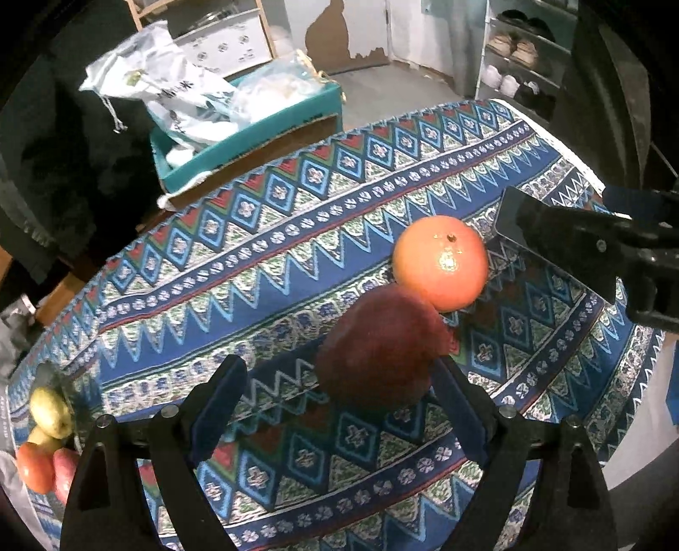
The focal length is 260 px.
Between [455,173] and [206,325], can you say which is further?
[455,173]

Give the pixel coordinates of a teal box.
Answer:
(254, 140)

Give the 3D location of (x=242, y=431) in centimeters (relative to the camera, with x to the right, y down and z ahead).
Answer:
(-6.5, 10.0, 14.9)

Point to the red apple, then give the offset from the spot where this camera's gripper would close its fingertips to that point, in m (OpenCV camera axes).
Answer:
[382, 343], offset (0.021, -0.008, -0.014)

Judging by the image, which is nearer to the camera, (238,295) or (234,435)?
(234,435)

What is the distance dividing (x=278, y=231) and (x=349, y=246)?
0.06 metres

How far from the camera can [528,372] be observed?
5.78 inches

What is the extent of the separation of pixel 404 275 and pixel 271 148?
0.36 meters

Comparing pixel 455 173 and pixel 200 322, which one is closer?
pixel 200 322

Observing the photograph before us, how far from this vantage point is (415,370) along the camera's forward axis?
116 mm

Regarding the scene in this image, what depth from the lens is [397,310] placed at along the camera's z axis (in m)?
0.12

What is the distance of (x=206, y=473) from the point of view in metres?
0.13

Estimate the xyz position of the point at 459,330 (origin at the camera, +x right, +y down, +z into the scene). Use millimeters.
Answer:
(89, 33, 174)

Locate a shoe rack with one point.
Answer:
(522, 55)

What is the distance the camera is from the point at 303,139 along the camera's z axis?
0.41 m

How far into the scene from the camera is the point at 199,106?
1.074 ft

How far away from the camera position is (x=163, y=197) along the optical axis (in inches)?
13.85

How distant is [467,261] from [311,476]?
168 millimetres

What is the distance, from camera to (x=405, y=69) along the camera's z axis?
121.1 centimetres

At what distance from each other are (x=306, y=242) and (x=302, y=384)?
113mm
